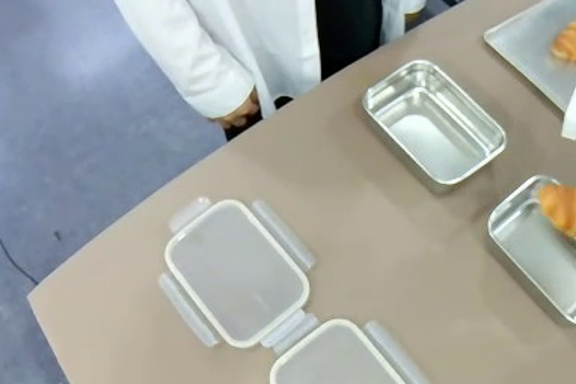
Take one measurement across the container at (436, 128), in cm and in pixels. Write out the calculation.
Actual size ≈ 18.1 cm
Opposite edges: (386, 79), (477, 170)
Size in the image = √((477 − 386)² + (170 − 79)²) = 129 px
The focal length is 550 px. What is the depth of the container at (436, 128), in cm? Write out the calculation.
Distance = focal length × actual size ÷ size in the image = 550 × 18.1 ÷ 129 = 77.2 cm
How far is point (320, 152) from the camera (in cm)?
75.0
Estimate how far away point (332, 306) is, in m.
0.68
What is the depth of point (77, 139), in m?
1.76
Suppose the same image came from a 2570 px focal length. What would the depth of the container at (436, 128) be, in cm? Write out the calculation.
Distance = focal length × actual size ÷ size in the image = 2570 × 18.1 ÷ 129 = 360.6 cm
